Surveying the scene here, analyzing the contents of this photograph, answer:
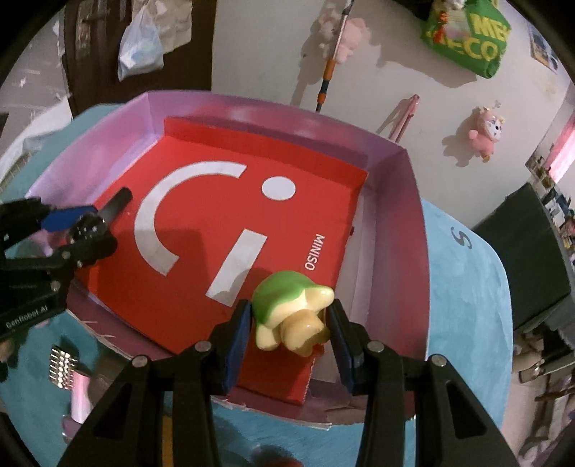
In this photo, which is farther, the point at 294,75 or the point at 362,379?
the point at 294,75

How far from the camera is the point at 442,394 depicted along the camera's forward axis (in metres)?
0.046

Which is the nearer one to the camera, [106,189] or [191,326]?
[191,326]

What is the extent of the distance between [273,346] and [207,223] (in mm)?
118

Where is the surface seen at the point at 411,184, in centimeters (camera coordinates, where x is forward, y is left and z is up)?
(15.0, -9.8, 5.2)

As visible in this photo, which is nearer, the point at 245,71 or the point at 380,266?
the point at 380,266

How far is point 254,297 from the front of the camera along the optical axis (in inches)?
4.52

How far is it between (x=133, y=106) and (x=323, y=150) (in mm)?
234

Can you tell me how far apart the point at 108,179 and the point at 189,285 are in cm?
17.4

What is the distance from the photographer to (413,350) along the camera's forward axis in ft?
0.289

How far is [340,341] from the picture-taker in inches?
3.28

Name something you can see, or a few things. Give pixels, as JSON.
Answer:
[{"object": "pink roll", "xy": [81, 395]}, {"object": "dark cabinet", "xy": [532, 252]}]

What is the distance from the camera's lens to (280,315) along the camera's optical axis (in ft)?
0.324

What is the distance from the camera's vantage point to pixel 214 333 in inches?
3.34

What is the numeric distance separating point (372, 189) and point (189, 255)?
19.1 centimetres

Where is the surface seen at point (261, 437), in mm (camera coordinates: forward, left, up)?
(103, 17, -121)

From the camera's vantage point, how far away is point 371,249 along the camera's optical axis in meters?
0.187

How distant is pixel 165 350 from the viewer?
120 millimetres
